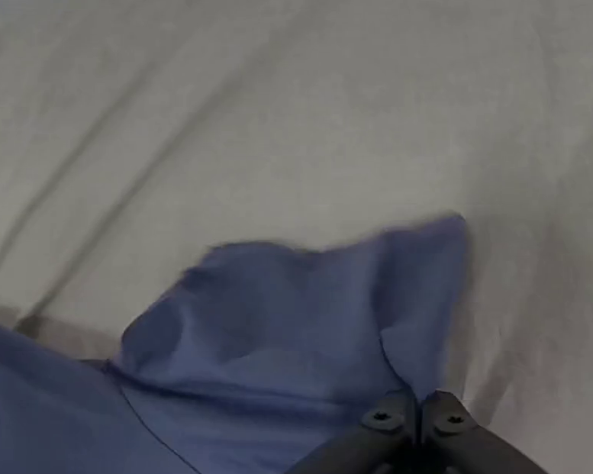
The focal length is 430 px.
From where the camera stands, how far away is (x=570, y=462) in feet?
0.502

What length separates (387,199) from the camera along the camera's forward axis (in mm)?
255

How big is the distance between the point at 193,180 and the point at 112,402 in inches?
6.39

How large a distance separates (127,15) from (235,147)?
380mm

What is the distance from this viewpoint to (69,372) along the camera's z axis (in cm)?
25.5

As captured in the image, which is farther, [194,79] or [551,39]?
[194,79]

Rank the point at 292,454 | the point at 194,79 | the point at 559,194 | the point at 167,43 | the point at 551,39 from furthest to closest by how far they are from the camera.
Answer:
1. the point at 167,43
2. the point at 194,79
3. the point at 551,39
4. the point at 559,194
5. the point at 292,454

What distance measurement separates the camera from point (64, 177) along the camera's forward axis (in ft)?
1.242

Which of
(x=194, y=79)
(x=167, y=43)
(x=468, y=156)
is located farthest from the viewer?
(x=167, y=43)

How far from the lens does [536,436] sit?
0.541 feet

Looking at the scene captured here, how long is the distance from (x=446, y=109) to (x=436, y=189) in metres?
0.069

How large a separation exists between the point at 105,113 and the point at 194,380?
1.016 ft

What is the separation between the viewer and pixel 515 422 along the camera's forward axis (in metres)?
0.171

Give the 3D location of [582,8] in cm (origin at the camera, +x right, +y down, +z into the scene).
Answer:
(24.3, -20.5, 28.8)

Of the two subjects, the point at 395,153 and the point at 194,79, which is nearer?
the point at 395,153

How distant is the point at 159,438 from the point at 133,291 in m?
0.106

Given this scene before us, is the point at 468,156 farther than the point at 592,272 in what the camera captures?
Yes

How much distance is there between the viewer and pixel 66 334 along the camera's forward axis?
0.954 feet

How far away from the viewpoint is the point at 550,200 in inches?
8.44

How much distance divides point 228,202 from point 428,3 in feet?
0.848

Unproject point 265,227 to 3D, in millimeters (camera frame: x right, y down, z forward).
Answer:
(-20, -6, 276)

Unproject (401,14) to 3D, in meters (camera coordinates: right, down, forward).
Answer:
(0.086, -0.201, 0.351)

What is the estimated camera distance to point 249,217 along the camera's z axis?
0.285 metres
